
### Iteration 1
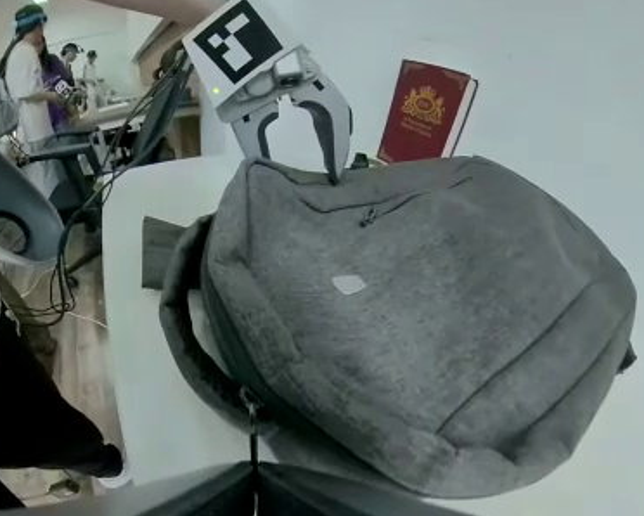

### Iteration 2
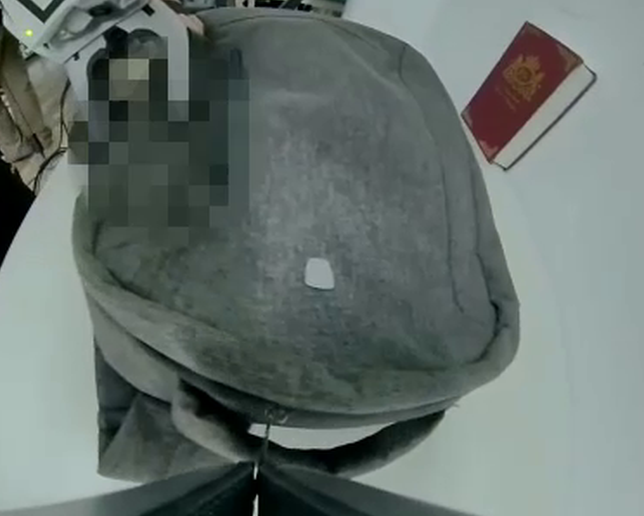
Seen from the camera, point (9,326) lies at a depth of 10.0 centimeters.
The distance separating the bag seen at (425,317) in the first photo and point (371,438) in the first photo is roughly 9.1 centimeters.
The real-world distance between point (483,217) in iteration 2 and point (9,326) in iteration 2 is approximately 39.1 centimeters.
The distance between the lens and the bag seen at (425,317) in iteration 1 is 16.5 centimeters.
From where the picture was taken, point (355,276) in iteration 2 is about 17.9 centimeters away.
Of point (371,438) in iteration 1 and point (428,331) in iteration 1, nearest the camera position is point (371,438) in iteration 1.
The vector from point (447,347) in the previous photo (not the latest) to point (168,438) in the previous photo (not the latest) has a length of 16.3 centimeters.
